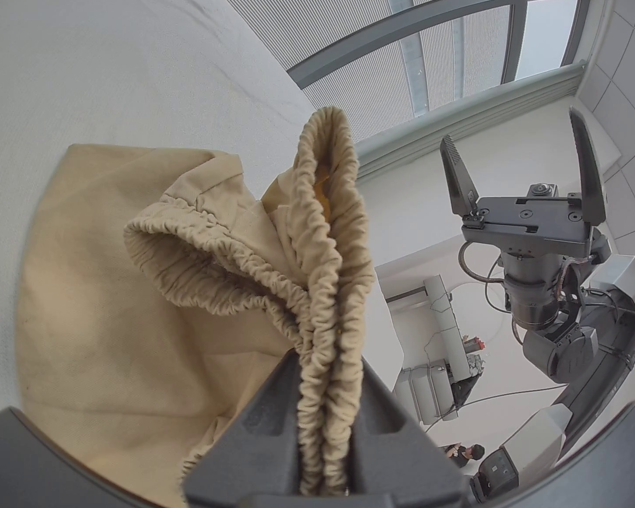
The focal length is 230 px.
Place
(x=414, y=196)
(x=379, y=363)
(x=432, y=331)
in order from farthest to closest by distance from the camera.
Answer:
1. (x=432, y=331)
2. (x=414, y=196)
3. (x=379, y=363)

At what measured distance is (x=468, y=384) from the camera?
1.696 meters

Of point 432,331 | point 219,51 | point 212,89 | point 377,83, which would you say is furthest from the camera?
point 432,331

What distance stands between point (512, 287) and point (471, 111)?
1894 mm

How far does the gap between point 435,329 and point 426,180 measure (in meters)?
1.496

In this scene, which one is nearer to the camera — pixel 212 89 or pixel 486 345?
pixel 212 89

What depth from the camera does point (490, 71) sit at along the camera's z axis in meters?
1.110

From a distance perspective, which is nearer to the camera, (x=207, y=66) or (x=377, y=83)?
(x=207, y=66)

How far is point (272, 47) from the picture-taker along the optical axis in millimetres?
901

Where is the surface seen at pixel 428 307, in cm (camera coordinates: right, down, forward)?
(115.0, 57.6, 220.6)

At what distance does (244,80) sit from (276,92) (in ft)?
0.751

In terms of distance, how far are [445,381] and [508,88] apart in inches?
98.55

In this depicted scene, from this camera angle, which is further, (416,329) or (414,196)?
(416,329)

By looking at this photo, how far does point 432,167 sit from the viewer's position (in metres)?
1.744

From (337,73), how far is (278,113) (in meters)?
0.831

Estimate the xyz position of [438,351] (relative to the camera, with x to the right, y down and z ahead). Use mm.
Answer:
(1236, 1029, 2101)

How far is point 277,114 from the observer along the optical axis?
0.561 m

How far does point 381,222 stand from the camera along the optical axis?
1.908 metres

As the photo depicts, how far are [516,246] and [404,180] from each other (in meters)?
1.911

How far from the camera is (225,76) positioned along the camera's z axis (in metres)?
0.356

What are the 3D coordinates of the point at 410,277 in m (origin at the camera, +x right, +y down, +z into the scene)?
(0.961, 0.255, 2.252)

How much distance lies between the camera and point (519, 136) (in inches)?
55.47

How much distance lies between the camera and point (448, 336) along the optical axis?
1.860m
